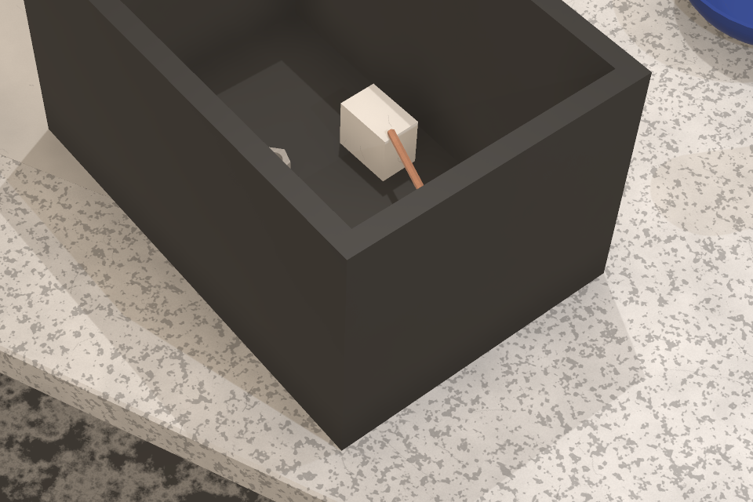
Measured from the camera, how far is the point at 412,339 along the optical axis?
0.829 m

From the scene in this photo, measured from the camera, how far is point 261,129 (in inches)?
39.45

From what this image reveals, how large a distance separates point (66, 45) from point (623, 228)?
0.350 meters

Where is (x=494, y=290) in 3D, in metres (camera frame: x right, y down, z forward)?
(0.064, 0.022, 0.857)

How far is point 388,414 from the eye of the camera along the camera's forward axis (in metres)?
0.871

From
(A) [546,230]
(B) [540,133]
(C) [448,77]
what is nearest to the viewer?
(B) [540,133]

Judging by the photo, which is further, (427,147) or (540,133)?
(427,147)

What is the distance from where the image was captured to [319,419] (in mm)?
865

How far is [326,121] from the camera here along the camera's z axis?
1008 millimetres

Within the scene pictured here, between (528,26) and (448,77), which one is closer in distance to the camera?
(528,26)

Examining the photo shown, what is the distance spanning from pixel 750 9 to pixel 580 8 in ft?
0.384

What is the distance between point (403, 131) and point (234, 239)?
169 mm

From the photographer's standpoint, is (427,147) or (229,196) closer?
(229,196)

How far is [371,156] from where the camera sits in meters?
0.974

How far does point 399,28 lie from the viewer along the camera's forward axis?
96.7cm

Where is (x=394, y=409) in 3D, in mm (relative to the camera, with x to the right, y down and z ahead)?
(10, 87, 872)

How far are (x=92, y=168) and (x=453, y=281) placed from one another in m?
0.270

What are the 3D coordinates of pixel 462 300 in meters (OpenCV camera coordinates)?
(0.046, 0.026, 0.838)

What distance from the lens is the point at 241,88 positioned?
102.4 centimetres

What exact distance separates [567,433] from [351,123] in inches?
9.36

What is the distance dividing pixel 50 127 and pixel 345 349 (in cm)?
31.1

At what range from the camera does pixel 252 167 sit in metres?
0.764

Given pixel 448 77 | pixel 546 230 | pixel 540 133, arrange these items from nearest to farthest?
pixel 540 133, pixel 546 230, pixel 448 77
